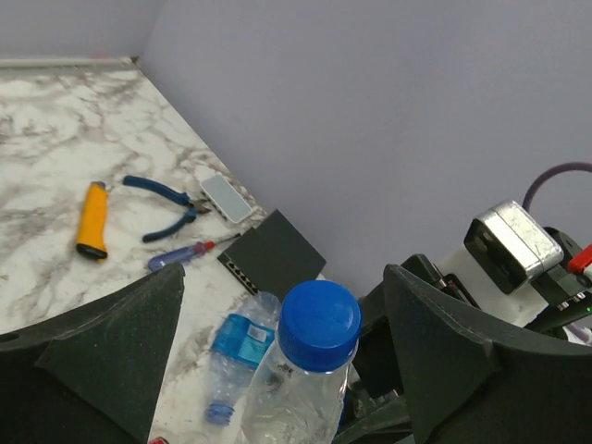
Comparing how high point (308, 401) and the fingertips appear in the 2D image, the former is lower.
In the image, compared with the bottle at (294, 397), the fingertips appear higher.
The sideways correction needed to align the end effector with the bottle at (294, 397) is 5 mm right.
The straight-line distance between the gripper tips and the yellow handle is 411 mm.
